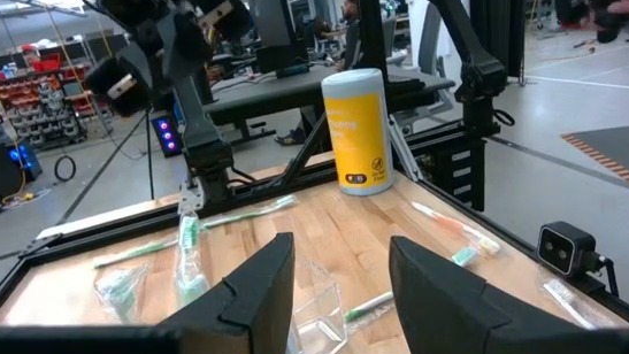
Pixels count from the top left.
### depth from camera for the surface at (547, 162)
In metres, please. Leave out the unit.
2.47

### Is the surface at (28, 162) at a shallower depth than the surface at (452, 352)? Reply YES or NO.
NO

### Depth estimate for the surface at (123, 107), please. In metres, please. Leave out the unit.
0.42

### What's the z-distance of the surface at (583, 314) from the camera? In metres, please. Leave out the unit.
0.36

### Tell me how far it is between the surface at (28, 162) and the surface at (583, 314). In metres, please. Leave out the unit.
5.18

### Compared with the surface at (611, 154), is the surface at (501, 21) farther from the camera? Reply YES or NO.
YES

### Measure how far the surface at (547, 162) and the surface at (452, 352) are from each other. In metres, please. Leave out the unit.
2.85

